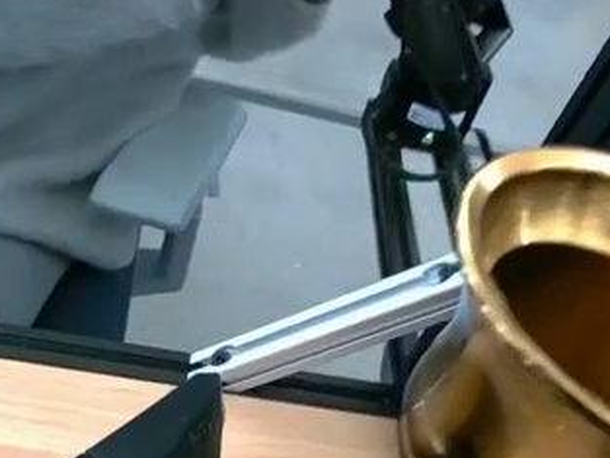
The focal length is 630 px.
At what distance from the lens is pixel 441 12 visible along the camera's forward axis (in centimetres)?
41.6

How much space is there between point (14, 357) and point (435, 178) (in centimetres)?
31.1

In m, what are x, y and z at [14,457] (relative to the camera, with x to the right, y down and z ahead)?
(-0.129, 0.101, 0.266)

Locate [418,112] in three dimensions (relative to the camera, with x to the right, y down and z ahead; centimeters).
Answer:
(8.2, -8.5, 47.5)

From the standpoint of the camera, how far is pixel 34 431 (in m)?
0.276

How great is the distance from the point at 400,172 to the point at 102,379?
0.263m

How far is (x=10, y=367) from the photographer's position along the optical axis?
0.297 metres

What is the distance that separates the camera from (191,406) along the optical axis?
0.087 m

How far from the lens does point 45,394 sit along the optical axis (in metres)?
0.292

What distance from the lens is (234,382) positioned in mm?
319

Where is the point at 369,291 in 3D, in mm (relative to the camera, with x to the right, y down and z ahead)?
(29, 29, 292)

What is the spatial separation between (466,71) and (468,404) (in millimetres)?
405

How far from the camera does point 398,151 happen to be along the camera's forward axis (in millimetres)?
480

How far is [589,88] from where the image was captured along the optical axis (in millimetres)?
214

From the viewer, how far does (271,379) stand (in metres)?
0.315

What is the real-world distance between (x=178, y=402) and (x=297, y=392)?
0.252 meters
